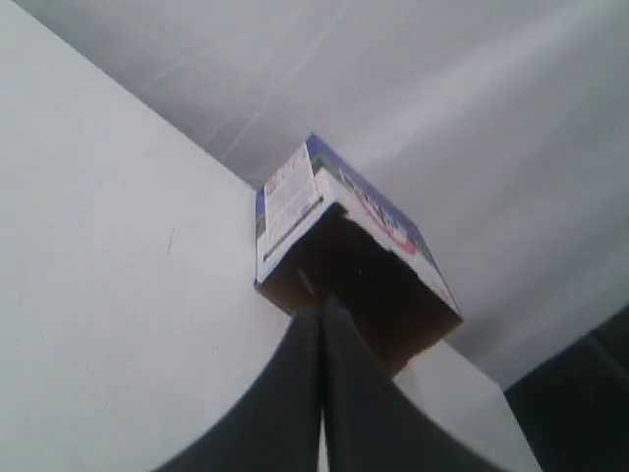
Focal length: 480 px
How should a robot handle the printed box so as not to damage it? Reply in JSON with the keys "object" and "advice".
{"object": "printed box", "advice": "Grip it gently by a wall or edge, because squeezing hard could crush its thin sides."}
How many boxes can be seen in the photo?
There is one box.
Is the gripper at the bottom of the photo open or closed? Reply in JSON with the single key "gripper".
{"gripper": "closed"}
Can you tell how far the surface at column 18, row 22 is from the camera?
613 mm
